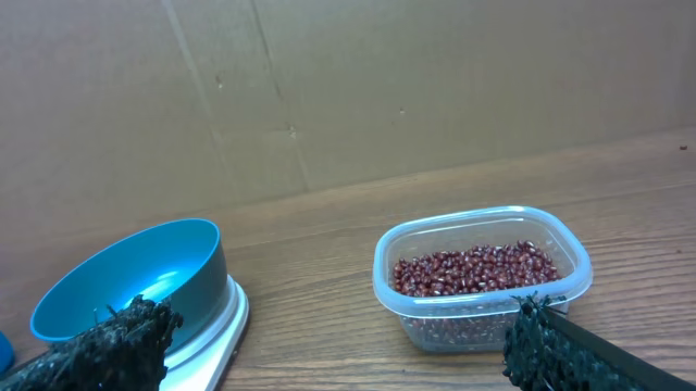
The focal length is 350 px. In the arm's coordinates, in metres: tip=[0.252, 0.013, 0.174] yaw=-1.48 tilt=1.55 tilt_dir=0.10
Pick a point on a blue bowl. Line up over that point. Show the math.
Blue bowl: pixel (165, 262)
Spot straight below the gripper: below the image
Gap right in the image ~ -0.244 m
Gap up in the image ~ 0.260 m
Image right, in the arm's axes = (cos(yaw), sin(yaw)) = (cos(-1.48), sin(-1.48)) = (0.091, -0.996)
Image up, in the arm's axes = (-sin(yaw), cos(yaw)) = (0.996, 0.091)
Move = gap right * image right + gap up * image up = -0.244 * (0.091, -0.996) + 0.260 * (0.996, 0.091) = (0.237, 0.267) m
New position = tip + move = (0.252, 0.013) + (0.237, 0.267) = (0.489, 0.280) m
Length of the move = sqrt(0.237**2 + 0.267**2) = 0.357 m
Already lined up (within 0.02 m)? 0.357 >= 0.02, so no
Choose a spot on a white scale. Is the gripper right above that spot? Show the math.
White scale: pixel (197, 363)
Spot straight below the gripper: below the image
Gap right in the image ~ -0.175 m
Gap up in the image ~ 0.143 m
Image right, in the arm's axes = (cos(yaw), sin(yaw)) = (cos(-1.48), sin(-1.48)) = (0.091, -0.996)
Image up, in the arm's axes = (-sin(yaw), cos(yaw)) = (0.996, 0.091)
Move = gap right * image right + gap up * image up = -0.175 * (0.091, -0.996) + 0.143 * (0.996, 0.091) = (0.127, 0.187) m
New position = tip + move = (0.252, 0.013) + (0.127, 0.187) = (0.379, 0.200) m
Length of the move = sqrt(0.127**2 + 0.187**2) = 0.226 m
Lined up (within 0.02 m)? 0.226 >= 0.02, so no
